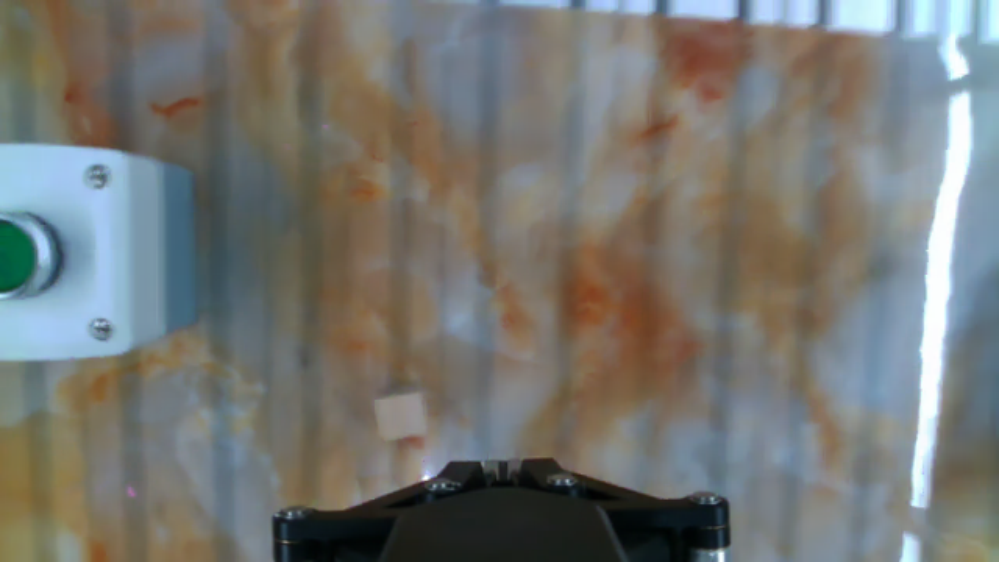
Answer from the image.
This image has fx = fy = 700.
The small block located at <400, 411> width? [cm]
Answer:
2.5
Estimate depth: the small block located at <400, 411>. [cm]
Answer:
35.8
